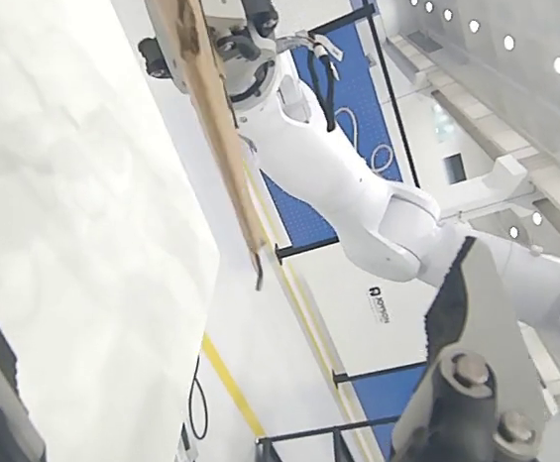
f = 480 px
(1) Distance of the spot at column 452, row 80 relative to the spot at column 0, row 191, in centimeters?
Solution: The distance is about 712 cm.
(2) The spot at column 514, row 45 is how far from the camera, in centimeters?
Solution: Looks like 616 cm.
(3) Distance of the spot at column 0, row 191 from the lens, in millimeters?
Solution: Estimated at 336 mm.
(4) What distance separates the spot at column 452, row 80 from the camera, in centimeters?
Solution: It's roughly 667 cm from the lens.
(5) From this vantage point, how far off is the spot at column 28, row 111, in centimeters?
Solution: The camera is 39 cm from the spot at column 28, row 111.
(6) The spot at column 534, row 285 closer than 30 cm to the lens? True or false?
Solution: false
